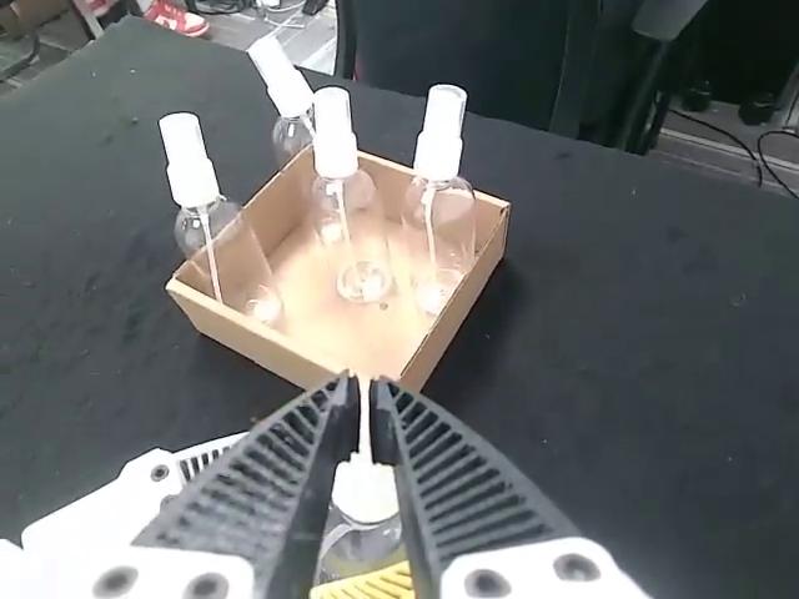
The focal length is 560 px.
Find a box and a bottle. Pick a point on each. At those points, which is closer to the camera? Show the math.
Box: at (328, 336), depth ~ 34.4 cm
Bottle: at (215, 236), depth ~ 29.8 cm
Comparison: 29.8 < 34.4
Closer to the camera: bottle
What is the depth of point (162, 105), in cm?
48.9
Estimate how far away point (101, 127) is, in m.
0.48
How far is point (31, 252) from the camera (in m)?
0.41
